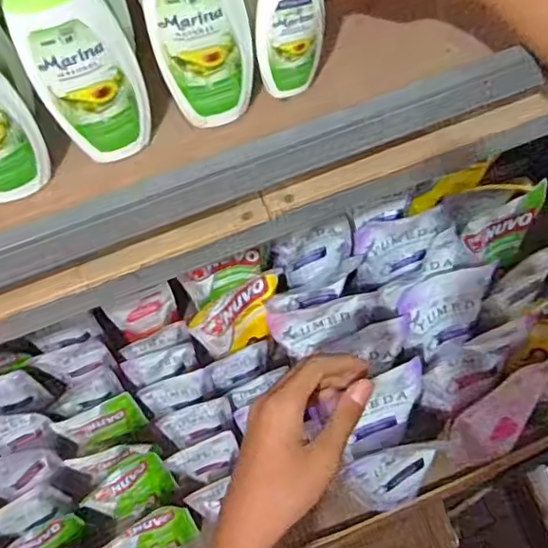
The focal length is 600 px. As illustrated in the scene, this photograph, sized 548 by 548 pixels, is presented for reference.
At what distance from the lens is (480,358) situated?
69.0cm

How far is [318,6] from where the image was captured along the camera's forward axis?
0.44 meters

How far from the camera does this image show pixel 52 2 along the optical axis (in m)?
0.36

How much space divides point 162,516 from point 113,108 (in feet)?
1.49

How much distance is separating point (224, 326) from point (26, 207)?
0.869 ft

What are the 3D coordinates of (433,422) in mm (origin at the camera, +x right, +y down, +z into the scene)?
(208, 194, 766)

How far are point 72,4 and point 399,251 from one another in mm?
510

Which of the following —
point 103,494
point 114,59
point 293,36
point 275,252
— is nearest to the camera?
point 114,59

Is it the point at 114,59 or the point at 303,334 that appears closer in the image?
the point at 114,59

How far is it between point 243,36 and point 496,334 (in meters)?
0.43

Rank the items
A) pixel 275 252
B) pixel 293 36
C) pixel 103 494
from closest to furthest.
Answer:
pixel 293 36
pixel 103 494
pixel 275 252

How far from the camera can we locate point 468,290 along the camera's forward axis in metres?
0.71

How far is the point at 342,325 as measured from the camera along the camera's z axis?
0.73 metres

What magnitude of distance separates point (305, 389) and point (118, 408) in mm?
370

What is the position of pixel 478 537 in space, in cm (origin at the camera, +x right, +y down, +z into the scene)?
(45.9, 59.2, 130.4)

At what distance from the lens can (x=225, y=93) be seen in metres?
0.47

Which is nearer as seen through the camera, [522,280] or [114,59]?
[114,59]

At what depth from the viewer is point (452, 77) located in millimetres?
436

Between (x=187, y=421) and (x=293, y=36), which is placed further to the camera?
(x=187, y=421)

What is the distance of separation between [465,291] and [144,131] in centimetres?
42.2

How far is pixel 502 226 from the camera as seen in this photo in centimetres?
75.2

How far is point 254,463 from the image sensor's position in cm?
39.3

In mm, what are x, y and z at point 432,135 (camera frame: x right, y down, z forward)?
(124, -108, 469)
